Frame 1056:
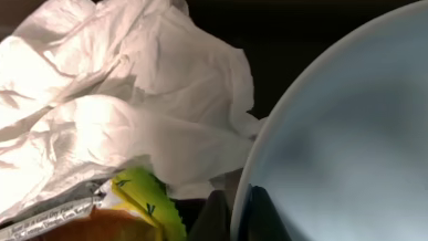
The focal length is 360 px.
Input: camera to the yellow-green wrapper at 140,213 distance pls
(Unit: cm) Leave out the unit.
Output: 11.6
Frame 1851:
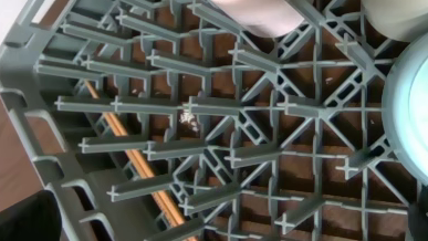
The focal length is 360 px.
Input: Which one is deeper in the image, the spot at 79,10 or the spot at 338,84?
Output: spot at 79,10
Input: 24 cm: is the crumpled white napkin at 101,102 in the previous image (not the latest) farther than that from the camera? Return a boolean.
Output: false
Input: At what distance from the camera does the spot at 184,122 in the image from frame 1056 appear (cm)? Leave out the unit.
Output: 10.2
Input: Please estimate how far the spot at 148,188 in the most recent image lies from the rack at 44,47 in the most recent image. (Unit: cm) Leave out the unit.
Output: 21.0
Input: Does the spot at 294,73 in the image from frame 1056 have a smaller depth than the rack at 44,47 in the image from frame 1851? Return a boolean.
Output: true
